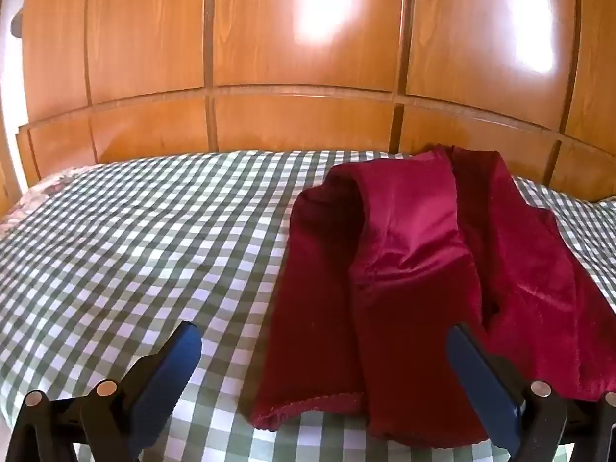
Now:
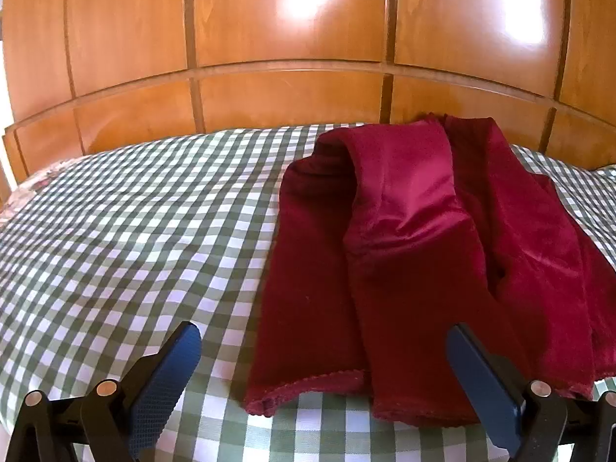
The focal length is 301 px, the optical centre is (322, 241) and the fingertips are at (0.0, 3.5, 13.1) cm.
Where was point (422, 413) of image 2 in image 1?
[414, 434]
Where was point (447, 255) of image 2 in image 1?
[446, 289]
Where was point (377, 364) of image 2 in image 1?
[374, 388]
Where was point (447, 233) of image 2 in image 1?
[447, 268]
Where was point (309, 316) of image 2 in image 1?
[314, 341]
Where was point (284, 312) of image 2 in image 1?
[290, 336]
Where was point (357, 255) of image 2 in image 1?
[361, 286]
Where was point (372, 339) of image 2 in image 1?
[371, 365]
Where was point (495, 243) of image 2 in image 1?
[492, 278]
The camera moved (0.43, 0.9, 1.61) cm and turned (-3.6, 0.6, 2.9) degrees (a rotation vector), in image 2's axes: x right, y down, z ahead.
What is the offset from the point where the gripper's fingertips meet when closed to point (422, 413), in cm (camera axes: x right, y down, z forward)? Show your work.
In image 1: (414, 434)
Lens distortion: too large to triangulate
Depth by eye: about 13.4 cm
Right of the camera: about 5.3 cm
Down from the camera: about 9.1 cm
From the fingertips = (right, down, depth) - fingertips = (5.3, 9.1, 13.4) - (0.0, 3.5, 13.1) = (5.3, 5.6, 0.3) cm
Between the fingers? no
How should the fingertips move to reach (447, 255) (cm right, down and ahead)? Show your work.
In image 1: (446, 289)
Lens distortion: small
Corrected for the turn = (446, 289) rotated by (3.6, -0.6, -2.9) degrees = (443, 263)
Shift in y = 263 - 255 = 8 px, too small to triangulate
Depth by eye: about 23.1 cm
Right of the camera: about 10.2 cm
Down from the camera: about 1.1 cm
From the fingertips = (right, down, depth) - fingertips = (10.2, 1.1, 23.1) - (0.0, 3.5, 13.1) = (10.2, -2.4, 10.0) cm
Between the fingers? no
